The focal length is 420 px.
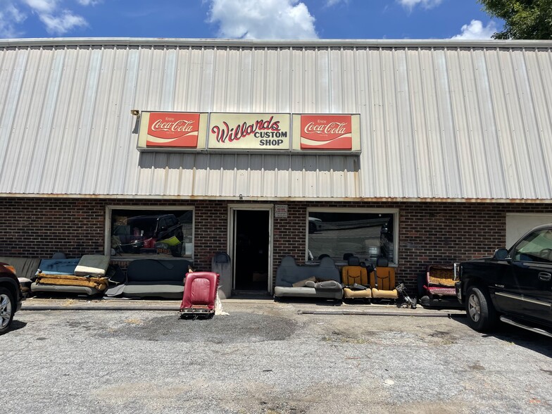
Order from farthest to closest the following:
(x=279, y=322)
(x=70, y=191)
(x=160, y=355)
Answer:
(x=70, y=191), (x=279, y=322), (x=160, y=355)

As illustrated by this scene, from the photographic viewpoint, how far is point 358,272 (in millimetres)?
9797

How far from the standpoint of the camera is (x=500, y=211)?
32.8 feet

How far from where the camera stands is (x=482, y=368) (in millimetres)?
5445

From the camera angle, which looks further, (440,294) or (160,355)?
(440,294)

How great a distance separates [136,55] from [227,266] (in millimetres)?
6062

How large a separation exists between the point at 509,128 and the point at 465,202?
2.34m

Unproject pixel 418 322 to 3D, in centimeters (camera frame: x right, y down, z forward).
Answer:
(275, 222, 803)

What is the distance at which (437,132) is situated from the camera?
9.97 metres

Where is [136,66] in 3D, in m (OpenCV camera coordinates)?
(-3.62, -3.65, 10.83)

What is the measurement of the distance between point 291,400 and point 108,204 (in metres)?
7.67

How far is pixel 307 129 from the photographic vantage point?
998cm

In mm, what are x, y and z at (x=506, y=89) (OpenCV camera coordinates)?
(5749, -2923, 10383)

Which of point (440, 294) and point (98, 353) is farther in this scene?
point (440, 294)

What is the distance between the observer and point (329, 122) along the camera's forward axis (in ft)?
32.9

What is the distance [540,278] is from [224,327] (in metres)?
5.05

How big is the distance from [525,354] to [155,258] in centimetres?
791

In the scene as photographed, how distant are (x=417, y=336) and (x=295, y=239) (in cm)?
395

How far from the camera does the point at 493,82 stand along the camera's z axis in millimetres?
10477

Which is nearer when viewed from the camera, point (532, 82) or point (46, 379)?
point (46, 379)

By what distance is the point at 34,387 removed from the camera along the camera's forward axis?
181 inches

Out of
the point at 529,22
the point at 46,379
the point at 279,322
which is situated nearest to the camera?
the point at 46,379

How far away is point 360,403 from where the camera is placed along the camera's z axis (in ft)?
14.2
